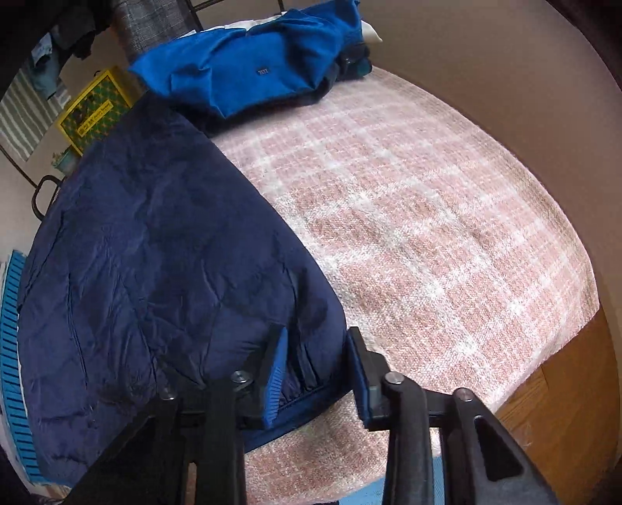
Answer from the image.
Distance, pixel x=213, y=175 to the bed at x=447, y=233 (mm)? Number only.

179

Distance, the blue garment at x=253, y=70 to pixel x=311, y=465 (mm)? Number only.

338

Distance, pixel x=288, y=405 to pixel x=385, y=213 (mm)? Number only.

130

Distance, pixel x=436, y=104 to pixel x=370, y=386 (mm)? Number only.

310

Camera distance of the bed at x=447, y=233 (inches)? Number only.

5.5

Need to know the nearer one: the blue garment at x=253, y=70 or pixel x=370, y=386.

pixel x=370, y=386

